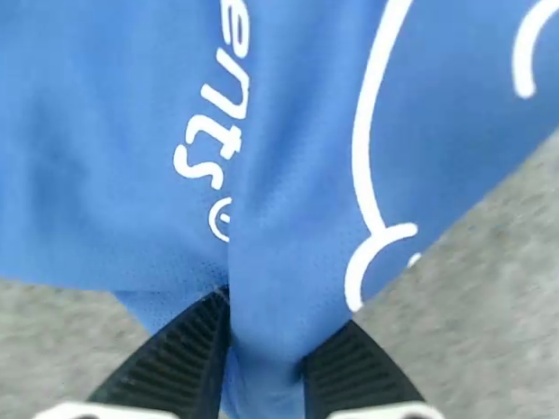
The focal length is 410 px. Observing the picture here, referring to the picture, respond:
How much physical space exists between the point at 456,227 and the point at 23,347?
0.609ft

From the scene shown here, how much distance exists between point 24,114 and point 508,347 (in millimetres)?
216

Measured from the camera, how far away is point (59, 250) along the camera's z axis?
138mm

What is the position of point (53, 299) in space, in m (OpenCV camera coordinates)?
(-0.090, 0.036, 0.165)

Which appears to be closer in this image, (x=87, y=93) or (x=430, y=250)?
(x=87, y=93)

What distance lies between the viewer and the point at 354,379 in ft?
0.280

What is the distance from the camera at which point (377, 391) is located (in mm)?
82

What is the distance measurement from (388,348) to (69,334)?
5.45 inches

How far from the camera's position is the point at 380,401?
0.259 ft

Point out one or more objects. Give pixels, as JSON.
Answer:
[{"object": "blue shirt", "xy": [289, 175]}]

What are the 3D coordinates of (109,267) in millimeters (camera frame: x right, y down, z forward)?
(-57, 20, 139)

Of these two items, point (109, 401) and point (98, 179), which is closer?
point (109, 401)

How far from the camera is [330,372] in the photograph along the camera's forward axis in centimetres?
8.9

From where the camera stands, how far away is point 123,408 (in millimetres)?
75

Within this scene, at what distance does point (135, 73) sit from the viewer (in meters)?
0.127

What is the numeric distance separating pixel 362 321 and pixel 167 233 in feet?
0.309

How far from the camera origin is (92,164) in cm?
13.3

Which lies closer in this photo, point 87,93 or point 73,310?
point 87,93
